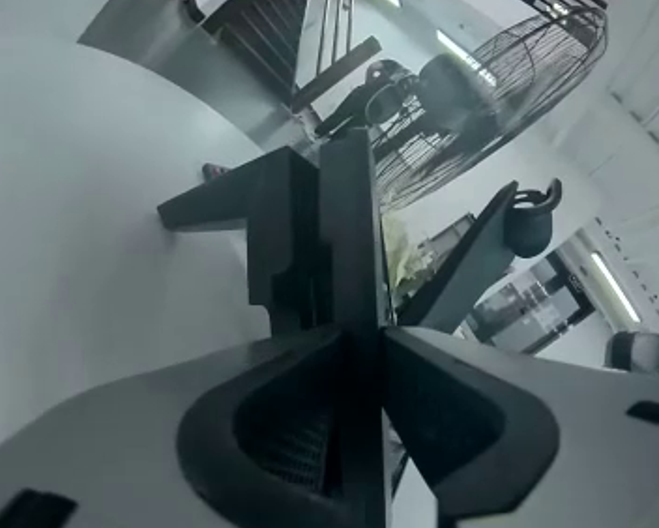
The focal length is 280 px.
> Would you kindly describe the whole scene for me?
The view is tilted and looks past dark gripper parts in the foreground, with a smooth pale surface on the left. Beyond them is an indoor space with a large caged fan, some dark railings and bright strip lights. A kettlebell-like dark object with a looped handle is also visible on the right.
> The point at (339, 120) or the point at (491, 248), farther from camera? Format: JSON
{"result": "point at (339, 120)"}
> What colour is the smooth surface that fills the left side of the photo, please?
The surface is a pale grey.
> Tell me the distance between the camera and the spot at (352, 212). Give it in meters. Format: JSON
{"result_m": 0.11}
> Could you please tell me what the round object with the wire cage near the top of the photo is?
A large fan
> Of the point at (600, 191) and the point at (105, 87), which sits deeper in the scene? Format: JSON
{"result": "point at (600, 191)"}
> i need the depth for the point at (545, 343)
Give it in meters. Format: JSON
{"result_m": 4.54}
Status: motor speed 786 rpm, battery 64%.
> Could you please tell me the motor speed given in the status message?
The motor speed is 786 rpm.
